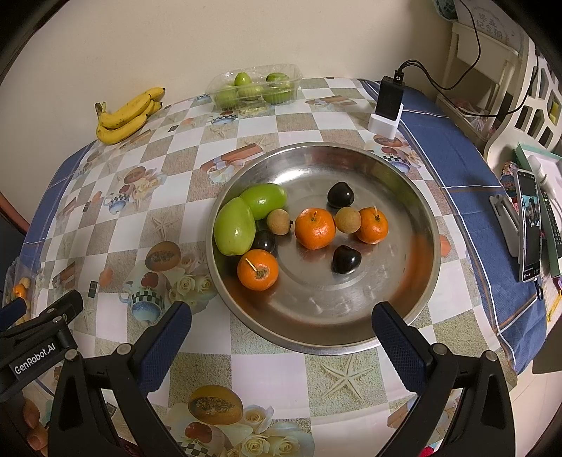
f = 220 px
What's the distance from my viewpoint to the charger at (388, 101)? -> 25.1 centimeters
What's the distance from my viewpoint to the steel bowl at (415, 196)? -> 20.2 centimeters
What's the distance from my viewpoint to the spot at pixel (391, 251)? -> 20.7 centimeters
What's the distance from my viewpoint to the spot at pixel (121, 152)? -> 36.3 centimeters
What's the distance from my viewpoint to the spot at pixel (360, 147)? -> 28.6 centimeters
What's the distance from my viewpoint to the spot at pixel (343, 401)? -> 14.2 centimeters
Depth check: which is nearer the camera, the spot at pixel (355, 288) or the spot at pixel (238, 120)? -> the spot at pixel (355, 288)
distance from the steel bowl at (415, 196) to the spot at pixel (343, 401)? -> 21.9 centimeters
